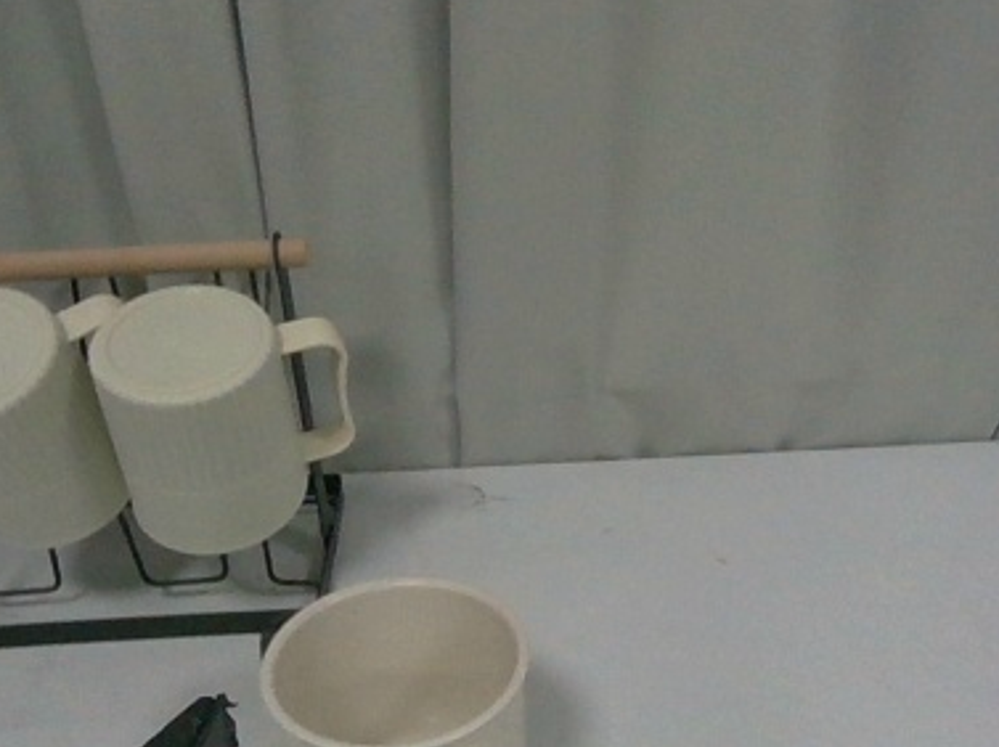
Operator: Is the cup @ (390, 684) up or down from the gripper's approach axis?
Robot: Shift down.
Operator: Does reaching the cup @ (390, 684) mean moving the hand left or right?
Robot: Hmm, left.
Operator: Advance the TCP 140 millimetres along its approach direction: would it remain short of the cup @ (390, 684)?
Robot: Yes.
